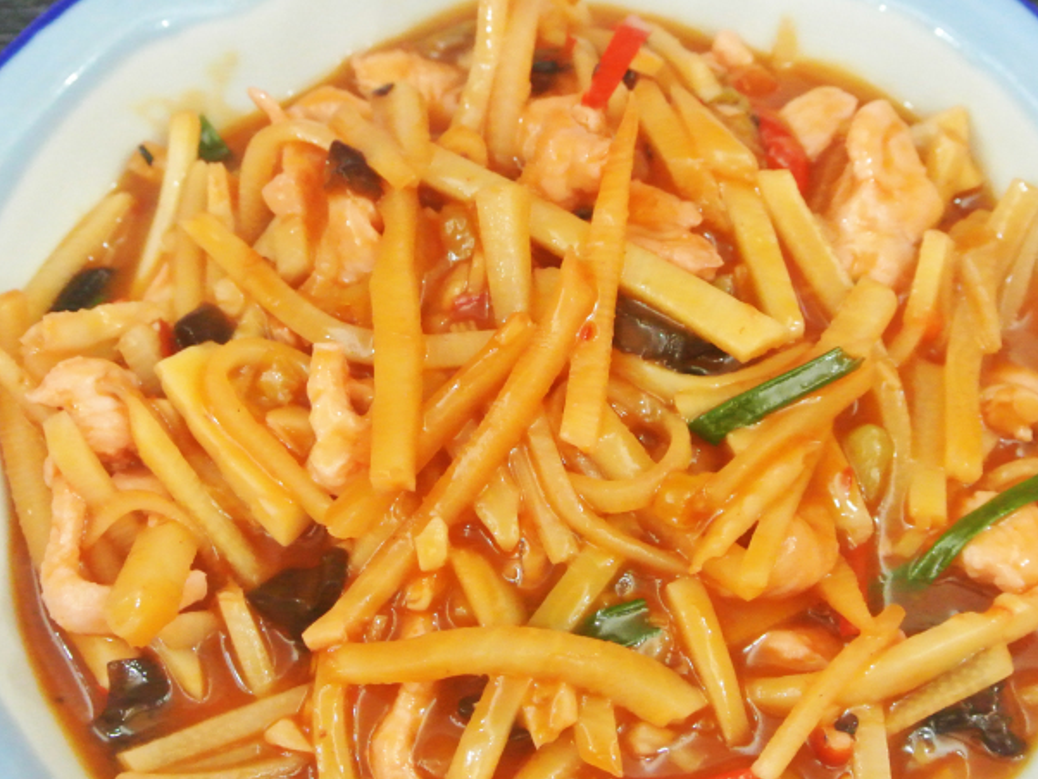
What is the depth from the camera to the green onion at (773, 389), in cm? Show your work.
Opposite edges: (696, 434), (848, 356)
Real size across the view ≈ 3.3 cm
Apparent size = sqrt((848 - 696)^2 + (434 - 356)^2) = 171 px
Focal length ≈ 2210 px
Depth = focal length * real size / apparent size = 2210 * 3.3 / 171 = 42.6 cm
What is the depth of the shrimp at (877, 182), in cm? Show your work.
Opposite edges: (896, 110), (852, 278)
Real size across the view ≈ 3.4 cm
Apparent size = sqrt((896 - 852)^2 + (278 - 110)^2) = 174 px
Depth = focal length * real size / apparent size = 2210 * 3.4 / 174 = 43.2 cm
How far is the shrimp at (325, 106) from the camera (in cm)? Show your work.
Opposite edges: (296, 98), (373, 113)
Real size across the view ≈ 1.7 cm
Apparent size = sqrt((373 - 296)^2 + (113 - 98)^2) = 78 px
Depth = focal length * real size / apparent size = 2210 * 1.7 / 78 = 48.2 cm
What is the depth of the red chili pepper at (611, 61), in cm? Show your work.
Opposite edges: (640, 19), (586, 104)
Real size across the view ≈ 2.1 cm
Apparent size = sqrt((640 - 586)^2 + (104 - 19)^2) = 101 px
Depth = focal length * real size / apparent size = 2210 * 2.1 / 101 = 46.0 cm
